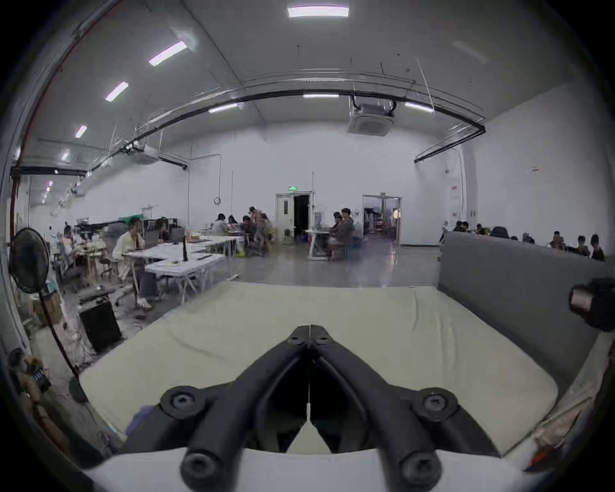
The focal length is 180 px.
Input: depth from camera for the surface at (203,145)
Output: ~709 centimetres
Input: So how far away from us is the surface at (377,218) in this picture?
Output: ~721 centimetres
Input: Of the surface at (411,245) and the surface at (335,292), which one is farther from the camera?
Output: the surface at (411,245)
